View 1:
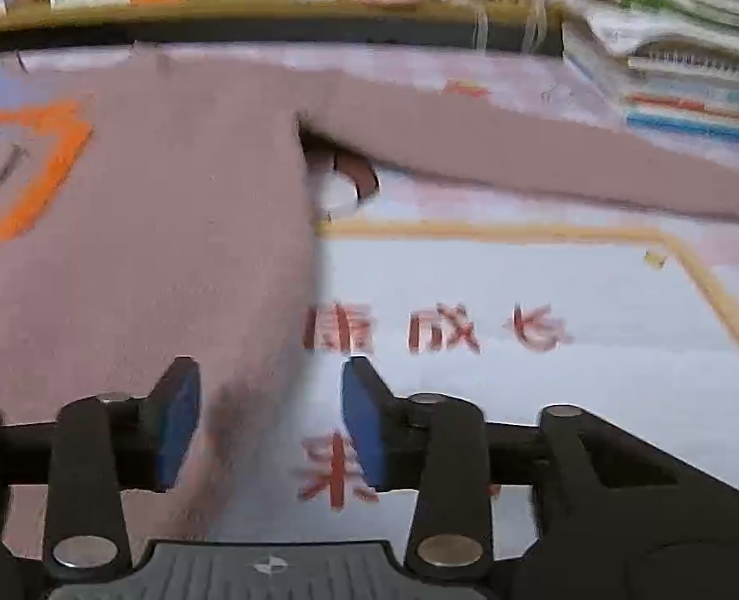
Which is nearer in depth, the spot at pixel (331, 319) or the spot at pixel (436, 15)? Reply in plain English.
The spot at pixel (331, 319) and the spot at pixel (436, 15) differ in depth, and the closer of them is the spot at pixel (331, 319).
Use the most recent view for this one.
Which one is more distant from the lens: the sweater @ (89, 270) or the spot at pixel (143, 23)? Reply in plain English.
Comparing how far the sweater @ (89, 270) and the spot at pixel (143, 23) are from the camera, the farther is the spot at pixel (143, 23).
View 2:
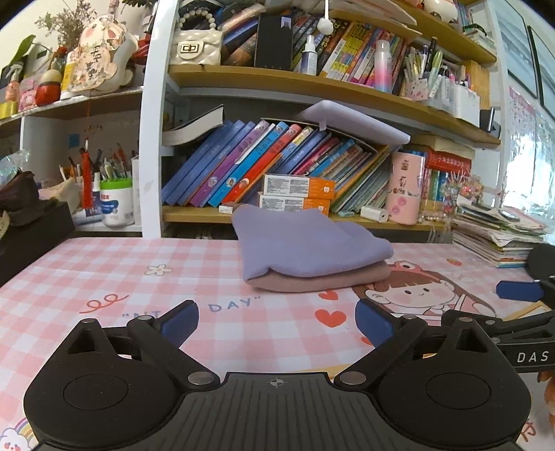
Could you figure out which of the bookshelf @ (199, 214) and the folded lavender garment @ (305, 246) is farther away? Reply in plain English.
Of the two, the bookshelf @ (199, 214) and the folded lavender garment @ (305, 246), the farther is the bookshelf.
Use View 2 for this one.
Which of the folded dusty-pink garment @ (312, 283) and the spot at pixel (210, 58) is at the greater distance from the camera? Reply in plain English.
Out of the folded dusty-pink garment @ (312, 283) and the spot at pixel (210, 58), the one further from the camera is the spot at pixel (210, 58).
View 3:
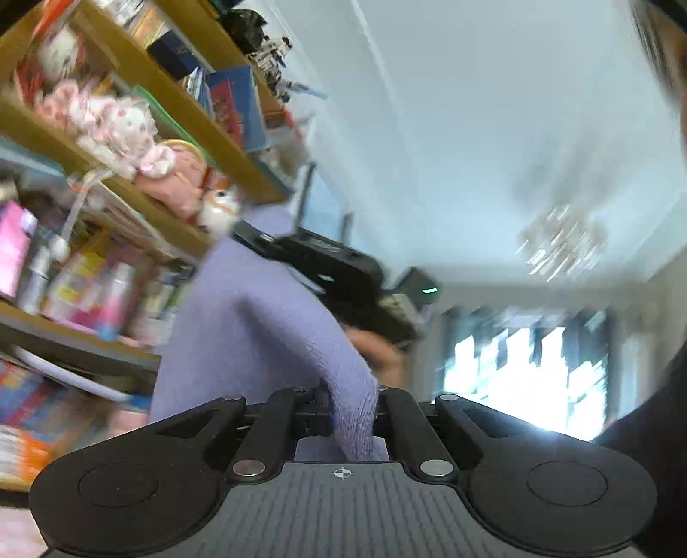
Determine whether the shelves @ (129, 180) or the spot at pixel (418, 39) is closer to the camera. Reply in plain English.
Looking at the shelves @ (129, 180) and the spot at pixel (418, 39), the camera sits closer to the shelves @ (129, 180).
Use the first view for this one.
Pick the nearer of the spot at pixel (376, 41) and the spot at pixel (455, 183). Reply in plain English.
Comparing how far the spot at pixel (376, 41) and the spot at pixel (455, 183) are from the camera, the nearer is the spot at pixel (455, 183).
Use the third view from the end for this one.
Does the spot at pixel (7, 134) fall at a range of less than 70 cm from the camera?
yes
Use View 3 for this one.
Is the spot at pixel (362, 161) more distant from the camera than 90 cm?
yes
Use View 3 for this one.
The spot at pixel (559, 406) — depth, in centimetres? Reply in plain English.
Measured from the camera, the spot at pixel (559, 406) is 317.3 cm away.
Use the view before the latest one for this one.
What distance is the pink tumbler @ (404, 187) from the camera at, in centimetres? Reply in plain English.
The estimated depth of the pink tumbler @ (404, 187) from the camera is 51.9 cm.
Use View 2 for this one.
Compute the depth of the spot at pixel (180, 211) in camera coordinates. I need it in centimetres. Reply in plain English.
Measured from the camera, the spot at pixel (180, 211) is 48.4 cm away.
